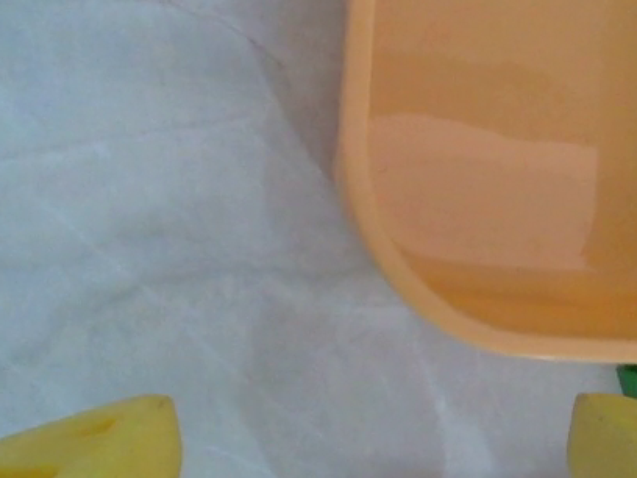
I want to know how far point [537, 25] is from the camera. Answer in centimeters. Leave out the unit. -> 21.2
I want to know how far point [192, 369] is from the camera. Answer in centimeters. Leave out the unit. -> 19.0
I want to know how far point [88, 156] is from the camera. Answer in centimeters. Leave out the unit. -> 18.3
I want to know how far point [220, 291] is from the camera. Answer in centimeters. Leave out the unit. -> 19.1
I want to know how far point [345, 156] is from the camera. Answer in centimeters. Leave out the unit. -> 13.3
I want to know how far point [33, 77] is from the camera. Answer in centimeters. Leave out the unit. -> 17.9
